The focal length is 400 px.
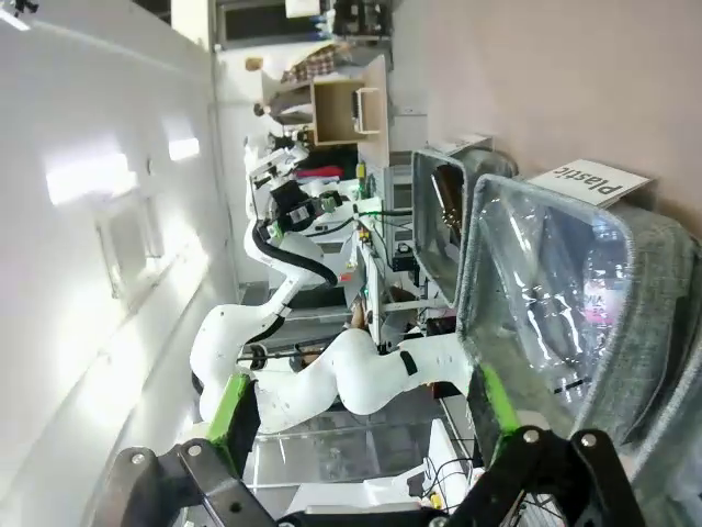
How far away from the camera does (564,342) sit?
0.408 metres

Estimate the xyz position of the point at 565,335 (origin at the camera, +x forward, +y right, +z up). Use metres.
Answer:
(0.408, 0.244, -0.073)

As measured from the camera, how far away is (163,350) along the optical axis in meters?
2.867

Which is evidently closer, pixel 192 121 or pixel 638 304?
pixel 638 304

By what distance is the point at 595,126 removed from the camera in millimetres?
330

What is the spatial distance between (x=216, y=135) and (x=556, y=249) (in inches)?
188.57

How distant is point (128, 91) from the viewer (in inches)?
96.88

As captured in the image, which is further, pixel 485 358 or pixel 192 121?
pixel 192 121

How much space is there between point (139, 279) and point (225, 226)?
2.187 metres

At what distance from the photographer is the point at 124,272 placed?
2419 millimetres

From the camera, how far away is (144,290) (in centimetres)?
267.8

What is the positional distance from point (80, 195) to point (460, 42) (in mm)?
2234

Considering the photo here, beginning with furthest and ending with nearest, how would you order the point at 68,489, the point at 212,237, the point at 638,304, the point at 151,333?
the point at 212,237 > the point at 151,333 > the point at 68,489 > the point at 638,304

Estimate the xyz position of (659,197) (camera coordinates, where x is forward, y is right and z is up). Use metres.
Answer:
(0.259, 0.257, 0.062)

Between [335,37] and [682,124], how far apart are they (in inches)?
159.16

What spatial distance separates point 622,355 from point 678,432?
0.079 m

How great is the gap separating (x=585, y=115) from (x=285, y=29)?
4.733 m

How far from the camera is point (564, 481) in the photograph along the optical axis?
0.275ft

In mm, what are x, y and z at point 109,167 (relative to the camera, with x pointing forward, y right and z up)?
(2259, -1619, 692)

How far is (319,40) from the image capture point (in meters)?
4.120

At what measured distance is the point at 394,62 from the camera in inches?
138.61

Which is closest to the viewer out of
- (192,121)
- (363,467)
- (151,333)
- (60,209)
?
(60,209)

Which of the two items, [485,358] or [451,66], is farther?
[451,66]
